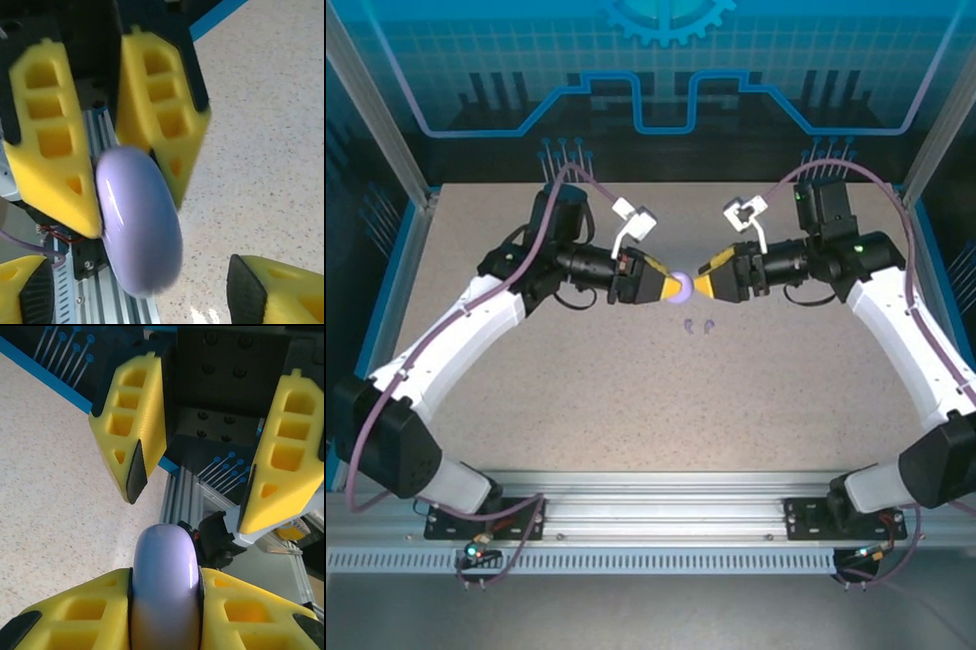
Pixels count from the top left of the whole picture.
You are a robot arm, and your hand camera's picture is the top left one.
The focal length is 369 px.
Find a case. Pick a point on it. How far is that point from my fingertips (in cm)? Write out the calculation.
Where the fingertips would meet: pixel (140, 273), depth ≈ 9.3 cm
Case: pixel (138, 223), depth ≈ 10.0 cm
Ahead = object depth − fingertip depth = 10.0 − 9.3 = 0.7 cm
Right of the fingertips ≈ 0.0 cm
Down from the fingertips ≈ -1.1 cm
Straight-line distance = √(ahead² + right² + down²) = √(0.7² + 0.0² + (-1.1)²) = 1.3 cm
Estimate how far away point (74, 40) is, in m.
0.15
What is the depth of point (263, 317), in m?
0.07
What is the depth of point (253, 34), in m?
0.63
